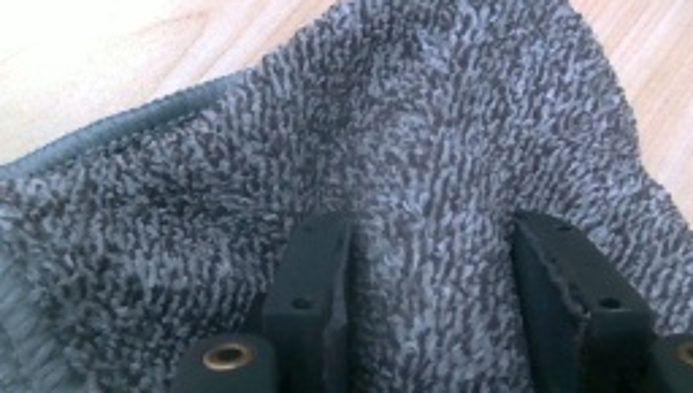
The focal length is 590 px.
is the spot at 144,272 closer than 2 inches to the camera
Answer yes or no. no
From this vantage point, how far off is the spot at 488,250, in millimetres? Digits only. 94
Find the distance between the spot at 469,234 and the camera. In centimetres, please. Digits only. 9.4
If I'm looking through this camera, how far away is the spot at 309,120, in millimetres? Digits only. 106
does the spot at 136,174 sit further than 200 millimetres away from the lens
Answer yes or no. no
